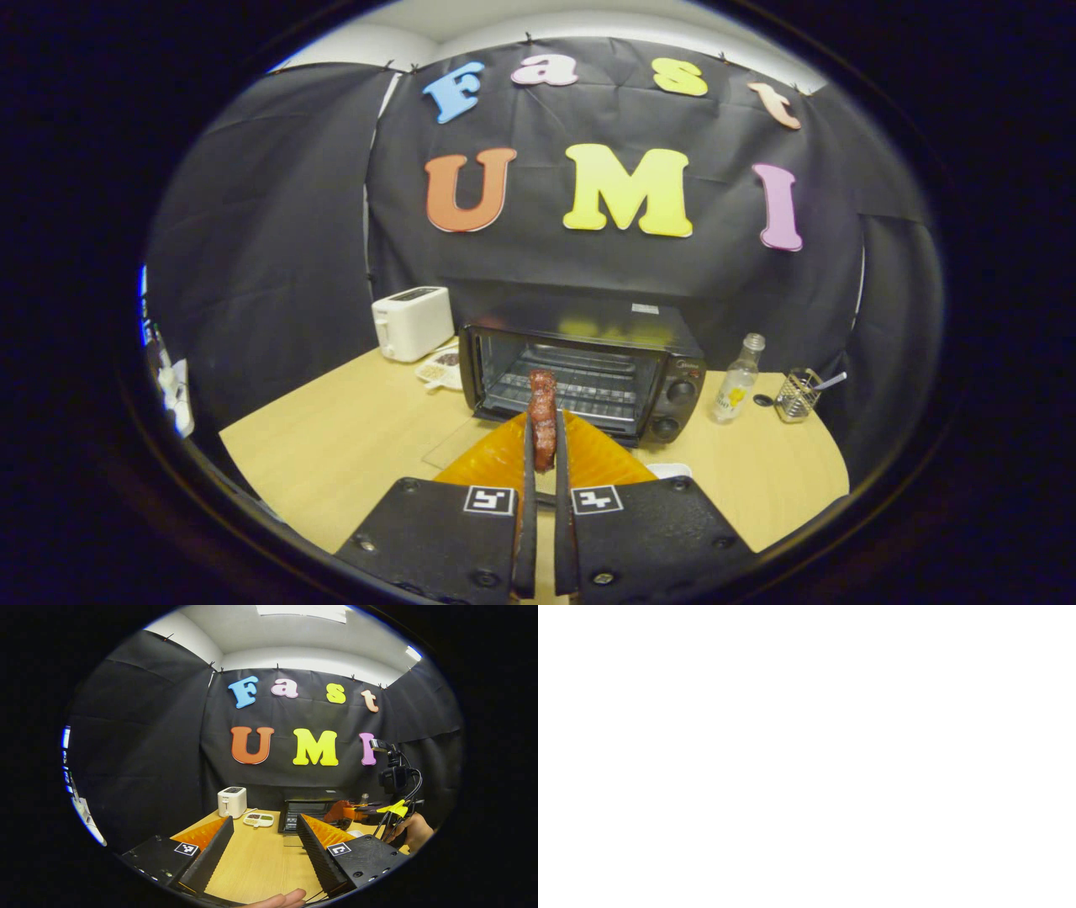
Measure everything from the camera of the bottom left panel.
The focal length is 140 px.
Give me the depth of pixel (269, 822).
57.7 centimeters.
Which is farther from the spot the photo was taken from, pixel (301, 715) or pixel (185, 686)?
Pixel (301, 715).
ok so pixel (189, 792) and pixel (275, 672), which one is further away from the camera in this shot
Pixel (275, 672).
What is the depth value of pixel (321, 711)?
89.2 centimeters.
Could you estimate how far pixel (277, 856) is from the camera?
33.3 centimeters.
